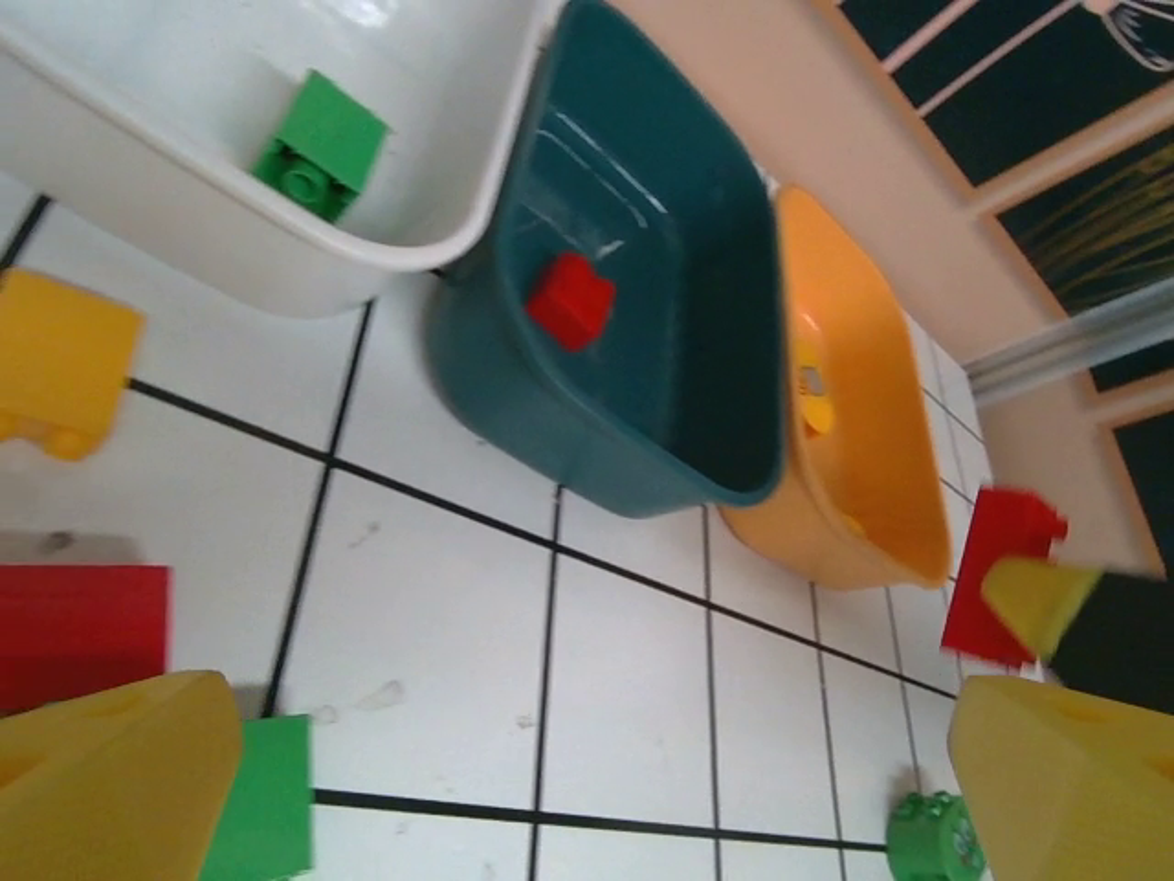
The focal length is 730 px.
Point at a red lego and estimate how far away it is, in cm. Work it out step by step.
Pixel: (573, 301)
Endpoints: (545, 276), (602, 328)
Size in the image = √((602 − 545)² + (328 − 276)²) = 77 px
Real size ≈ 3.5 cm
Distance from the camera = focal length × real size ÷ size in the image = 730 × 3.5 ÷ 77 = 33.2 cm
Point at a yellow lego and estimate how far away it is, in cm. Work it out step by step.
Pixel: (66, 338)
Endpoints: (28, 438), (76, 288)
Size in the image = √((76 − 28)² + (438 − 288)²) = 157 px
Real size ≈ 4.2 cm
Distance from the camera = focal length × real size ÷ size in the image = 730 × 4.2 ÷ 157 = 19.5 cm
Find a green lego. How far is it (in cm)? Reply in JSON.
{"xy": [320, 156], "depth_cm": 23.9}
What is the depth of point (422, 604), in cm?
24.7
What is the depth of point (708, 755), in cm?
32.0
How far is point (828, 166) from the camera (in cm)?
61.8
